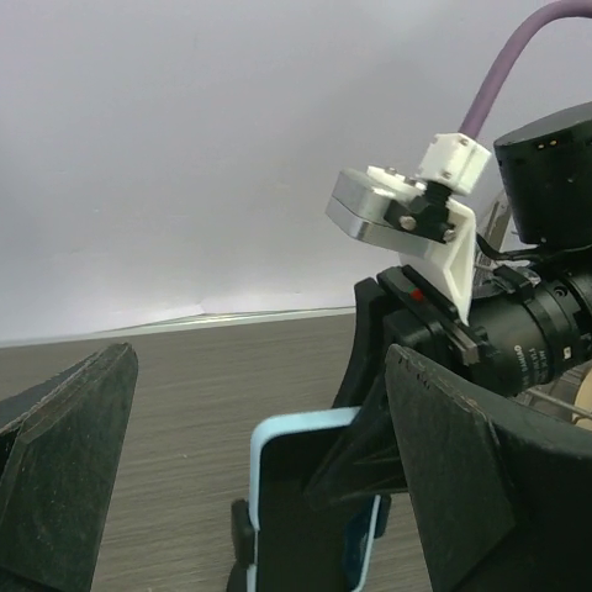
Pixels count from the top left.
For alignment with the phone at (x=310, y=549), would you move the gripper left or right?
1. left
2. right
2. right

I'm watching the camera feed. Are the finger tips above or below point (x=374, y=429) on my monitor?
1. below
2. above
2. above

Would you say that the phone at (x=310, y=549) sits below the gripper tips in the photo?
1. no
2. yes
2. yes

